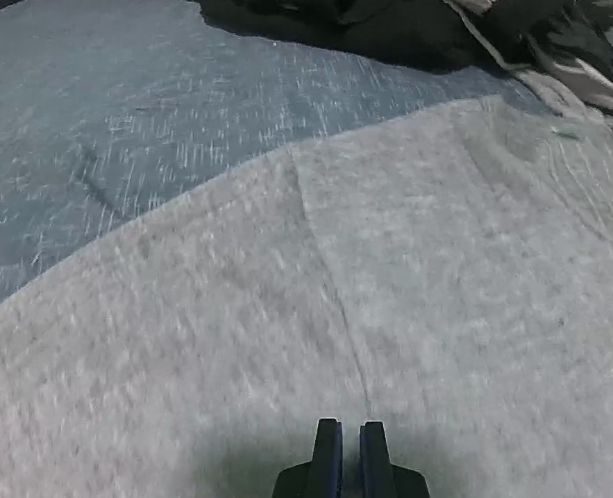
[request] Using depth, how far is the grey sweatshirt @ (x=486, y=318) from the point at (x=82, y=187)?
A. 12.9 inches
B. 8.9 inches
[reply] B. 8.9 inches
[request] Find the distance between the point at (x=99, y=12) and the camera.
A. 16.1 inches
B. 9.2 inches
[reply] A. 16.1 inches
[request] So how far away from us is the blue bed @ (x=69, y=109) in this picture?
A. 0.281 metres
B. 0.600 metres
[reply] A. 0.281 metres
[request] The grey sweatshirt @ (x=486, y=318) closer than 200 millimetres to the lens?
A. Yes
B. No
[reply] A. Yes
